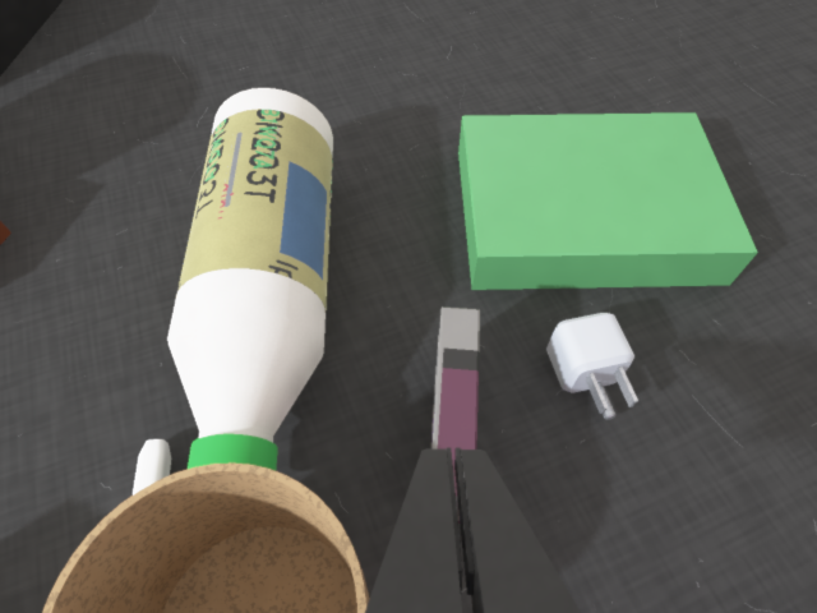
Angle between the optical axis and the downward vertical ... 32°
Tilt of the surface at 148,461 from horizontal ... 0°
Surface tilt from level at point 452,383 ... 0°
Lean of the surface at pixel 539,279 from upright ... 0°
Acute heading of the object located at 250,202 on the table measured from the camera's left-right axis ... 88°
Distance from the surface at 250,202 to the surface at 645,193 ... 18.5cm
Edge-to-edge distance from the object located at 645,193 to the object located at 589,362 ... 2.8cm
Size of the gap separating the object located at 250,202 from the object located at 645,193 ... 6.7cm
